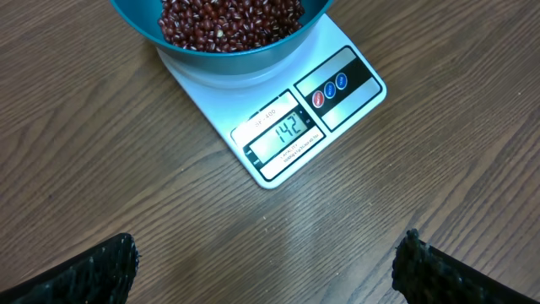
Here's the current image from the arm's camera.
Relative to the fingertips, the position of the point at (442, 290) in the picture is lower.
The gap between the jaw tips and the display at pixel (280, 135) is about 6 in.
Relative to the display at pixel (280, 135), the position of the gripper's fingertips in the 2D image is lower.
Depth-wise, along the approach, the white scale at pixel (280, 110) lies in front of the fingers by 7 in.
